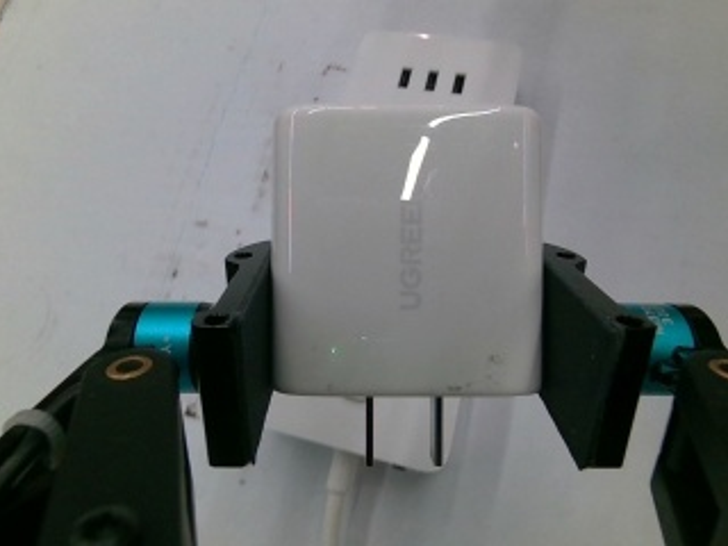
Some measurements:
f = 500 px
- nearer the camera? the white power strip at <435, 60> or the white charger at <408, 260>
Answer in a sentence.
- Out of the white power strip at <435, 60> and the white charger at <408, 260>, closest to the camera is the white charger.
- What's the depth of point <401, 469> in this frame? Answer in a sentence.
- The camera sees point <401, 469> at a depth of 22.4 cm.
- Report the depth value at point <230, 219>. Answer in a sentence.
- Point <230, 219> appears at a camera distance of 27.7 cm.
